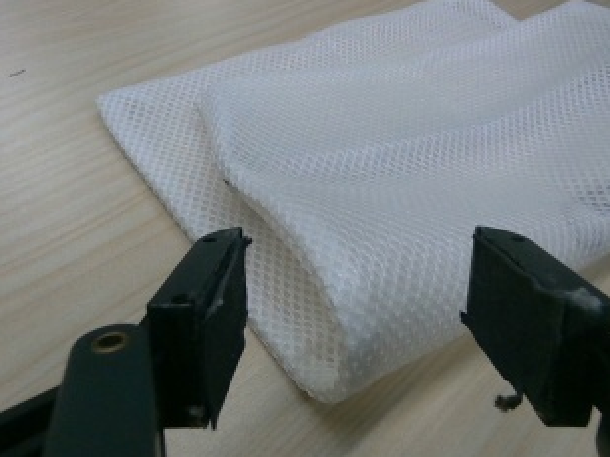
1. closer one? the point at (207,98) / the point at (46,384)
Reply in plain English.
Weighing the point at (207,98) against the point at (46,384) for camera distance, the nearer is the point at (46,384).
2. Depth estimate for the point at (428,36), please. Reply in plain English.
In camera coordinates, the point at (428,36) has a depth of 29.6 cm.
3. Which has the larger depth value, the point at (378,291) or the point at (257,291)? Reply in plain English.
Depth comparison of the point at (378,291) and the point at (257,291): the farther is the point at (257,291).
